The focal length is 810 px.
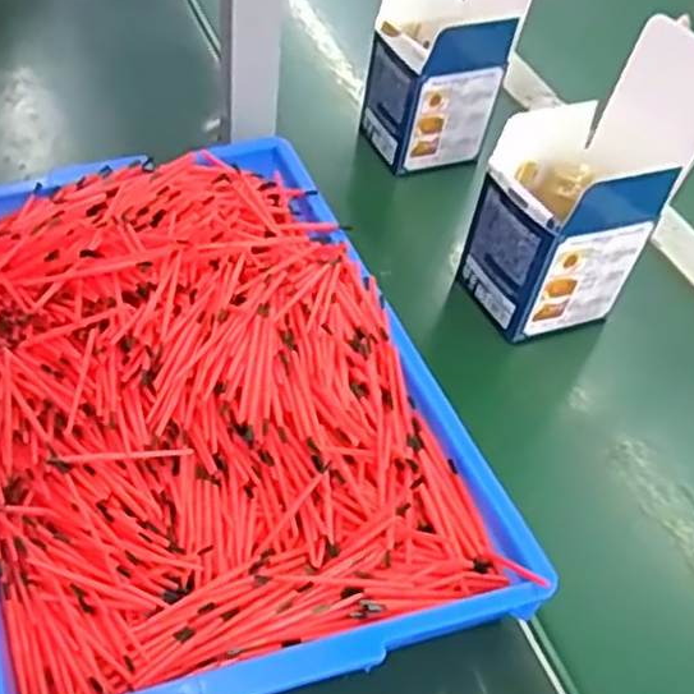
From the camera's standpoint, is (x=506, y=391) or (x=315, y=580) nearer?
(x=315, y=580)

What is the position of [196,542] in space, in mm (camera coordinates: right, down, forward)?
(-84, 109, 437)

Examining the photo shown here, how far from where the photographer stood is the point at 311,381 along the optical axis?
48.3cm

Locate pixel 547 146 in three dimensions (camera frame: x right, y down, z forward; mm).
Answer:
(133, -134, 619)

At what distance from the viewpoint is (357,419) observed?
480 mm

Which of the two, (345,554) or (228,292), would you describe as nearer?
(345,554)

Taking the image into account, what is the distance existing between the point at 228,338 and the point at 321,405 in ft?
0.23

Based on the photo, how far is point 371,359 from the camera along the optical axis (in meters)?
0.51

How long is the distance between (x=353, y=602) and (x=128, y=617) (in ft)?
0.40

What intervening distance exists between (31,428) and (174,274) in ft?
0.44

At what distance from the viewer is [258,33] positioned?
661 millimetres

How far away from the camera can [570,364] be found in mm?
633

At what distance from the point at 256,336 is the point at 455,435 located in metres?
0.13

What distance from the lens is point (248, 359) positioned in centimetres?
48.3

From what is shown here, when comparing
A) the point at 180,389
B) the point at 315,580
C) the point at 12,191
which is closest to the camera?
the point at 315,580

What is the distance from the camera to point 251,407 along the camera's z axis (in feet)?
1.52

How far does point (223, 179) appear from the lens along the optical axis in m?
0.60

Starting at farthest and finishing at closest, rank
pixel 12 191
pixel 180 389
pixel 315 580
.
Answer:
pixel 12 191 > pixel 180 389 > pixel 315 580

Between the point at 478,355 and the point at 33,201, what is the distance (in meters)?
0.35

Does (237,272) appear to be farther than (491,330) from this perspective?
No

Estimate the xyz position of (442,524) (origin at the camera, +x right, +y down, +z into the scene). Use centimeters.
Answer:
(5.1, 9.8, 45.1)

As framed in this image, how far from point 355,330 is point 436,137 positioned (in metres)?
0.30

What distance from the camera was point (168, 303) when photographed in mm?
498
